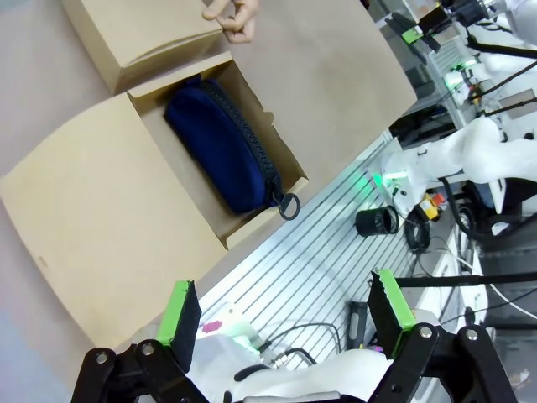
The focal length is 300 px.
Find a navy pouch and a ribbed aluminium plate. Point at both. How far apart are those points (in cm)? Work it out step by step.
Navy pouch: pixel (202, 115), depth ≈ 42.1 cm
Ribbed aluminium plate: pixel (303, 276), depth ≈ 73.4 cm
Offset across the image ≈ 35.4 cm
Depth offset = 73.4 - 42.1 = 31.3 cm
Total distance = sqrt(offset across the image^2 + depth offset^2) = sqrt(35.4^2 + 31.3^2) = 47.3 cm
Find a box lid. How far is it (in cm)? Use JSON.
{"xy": [97, 182], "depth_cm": 30.8}
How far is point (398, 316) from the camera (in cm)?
10.4
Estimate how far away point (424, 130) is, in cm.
234.4
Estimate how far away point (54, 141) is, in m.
0.28
